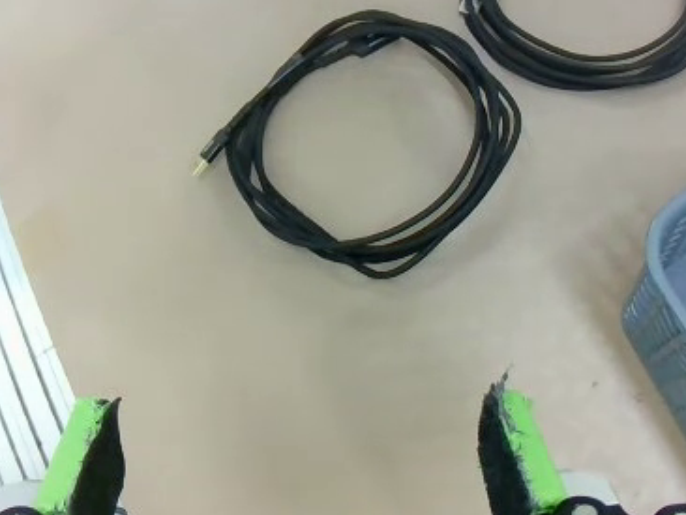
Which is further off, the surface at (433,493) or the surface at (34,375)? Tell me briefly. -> The surface at (34,375) is further away.
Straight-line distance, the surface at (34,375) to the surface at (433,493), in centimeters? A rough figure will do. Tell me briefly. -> Around 41 cm.
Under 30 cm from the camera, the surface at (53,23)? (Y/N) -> N
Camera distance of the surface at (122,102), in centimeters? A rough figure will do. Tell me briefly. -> Maybe 47 cm.
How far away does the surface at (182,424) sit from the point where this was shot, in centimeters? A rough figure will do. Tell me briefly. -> That's 40 cm.
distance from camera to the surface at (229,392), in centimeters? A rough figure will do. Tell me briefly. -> Roughly 39 cm from the viewpoint.
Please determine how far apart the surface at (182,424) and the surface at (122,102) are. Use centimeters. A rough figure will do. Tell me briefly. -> About 23 cm.
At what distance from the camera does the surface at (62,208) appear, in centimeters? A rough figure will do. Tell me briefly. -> It's 45 cm away.
